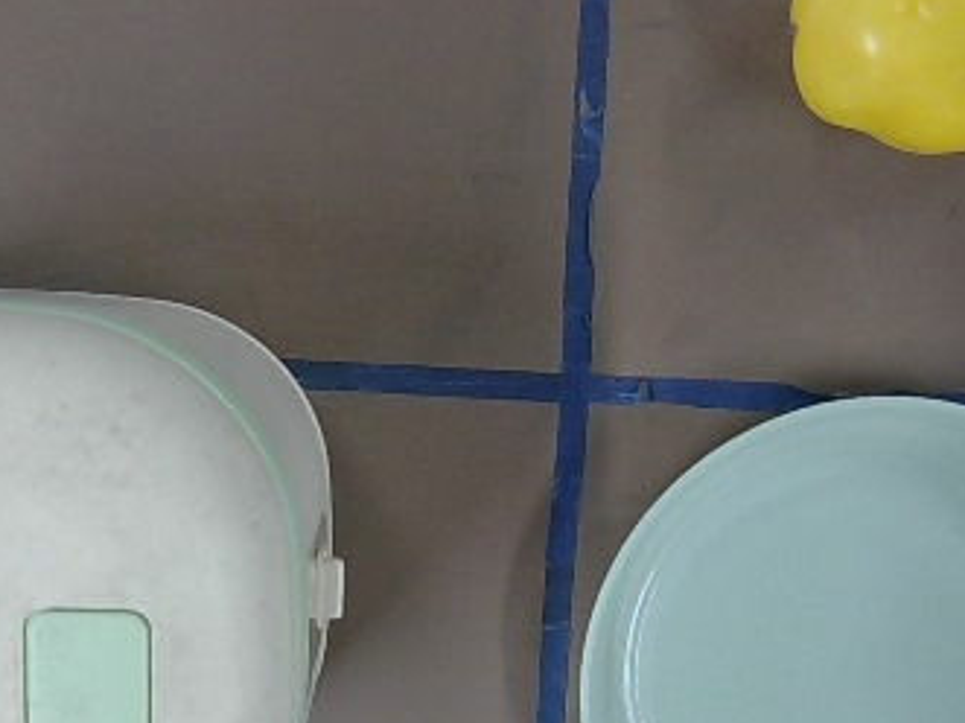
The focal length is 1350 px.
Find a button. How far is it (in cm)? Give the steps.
Pixel: (86, 654)
Edges: (27, 711), (150, 711)
Size in pixels = 150 - 27 = 123 px
True size ≈ 2.5 cm
Depth = focal length × true size / size in pixels = 1350 × 2.5 / 123 = 27.4 cm
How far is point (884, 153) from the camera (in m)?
0.452
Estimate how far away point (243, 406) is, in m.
0.310
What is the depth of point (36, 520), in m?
0.280
